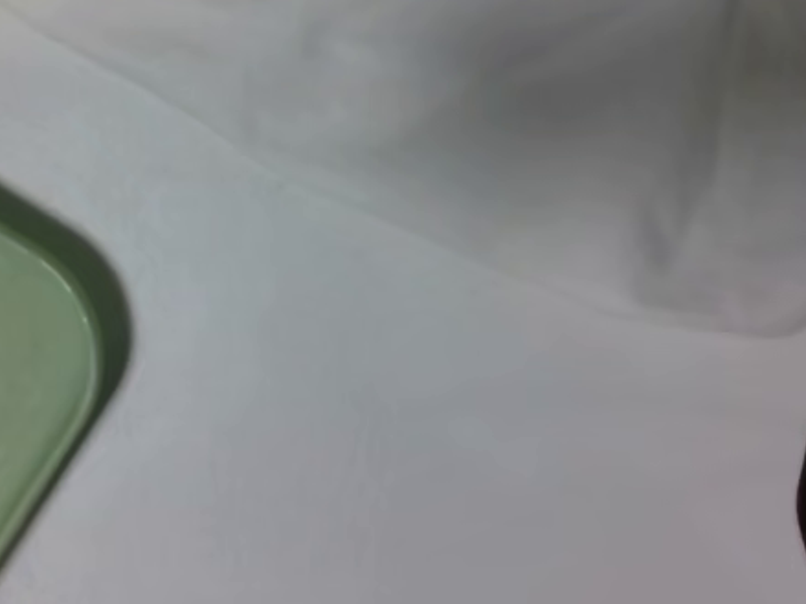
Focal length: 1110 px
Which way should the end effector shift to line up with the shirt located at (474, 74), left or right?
Right!

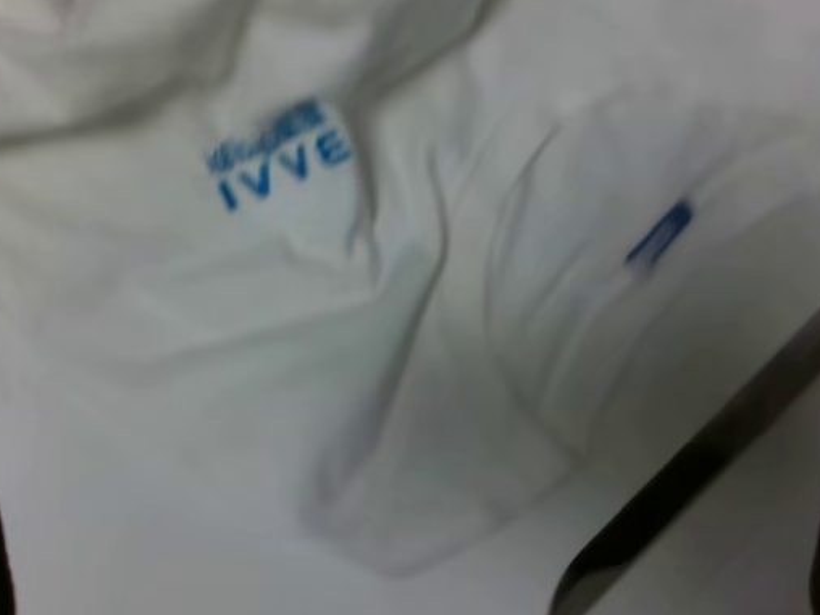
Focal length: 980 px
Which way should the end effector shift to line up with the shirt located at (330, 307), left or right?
Left!

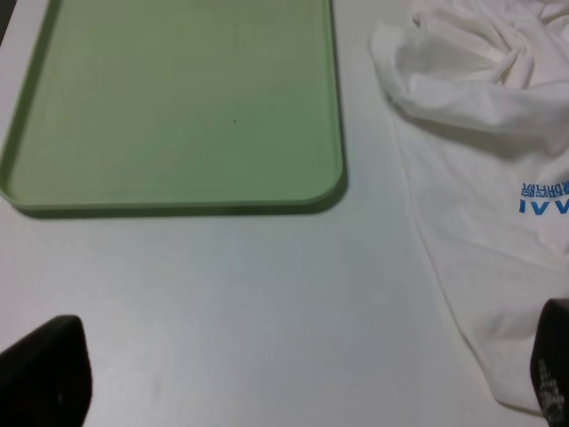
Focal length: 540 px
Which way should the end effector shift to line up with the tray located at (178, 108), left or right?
Left!

